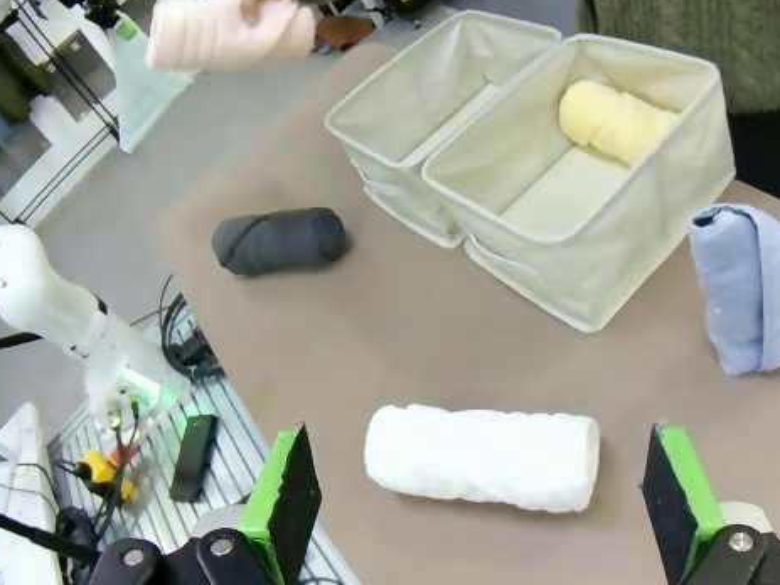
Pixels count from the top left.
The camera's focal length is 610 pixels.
Operator: Relative to the yellow roll near column 607, row 118, is steering to the right a move toward or away from it?
Robot: Toward.
Operator: Picture a shutter sliding down over the image from the top. Which gets covered first: the white roll near column 531, row 462 or the yellow roll near column 607, row 118?
Robot: The yellow roll.
Operator: For someone standing behind the camera and looking the same way, is the yellow roll near column 607, row 118 to their left or right?
Robot: Right.
